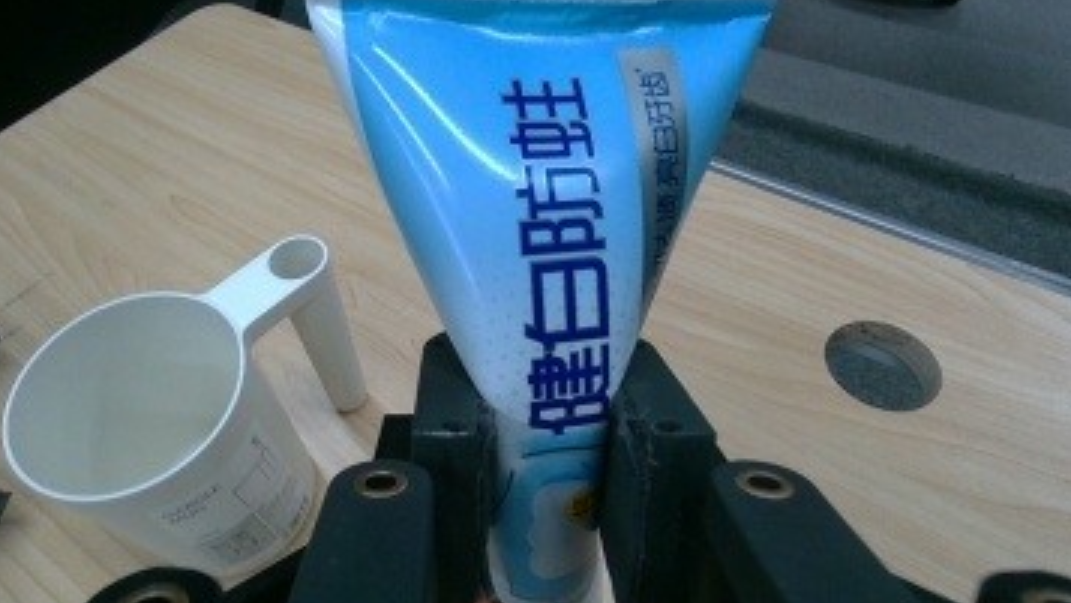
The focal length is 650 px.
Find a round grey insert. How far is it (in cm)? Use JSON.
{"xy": [883, 367], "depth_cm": 30.1}
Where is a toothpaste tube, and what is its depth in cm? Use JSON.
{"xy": [547, 280], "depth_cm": 7.9}
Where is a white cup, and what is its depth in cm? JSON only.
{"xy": [148, 421], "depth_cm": 25.4}
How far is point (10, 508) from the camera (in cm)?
28.4
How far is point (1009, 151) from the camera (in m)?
1.231
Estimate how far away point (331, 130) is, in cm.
42.8
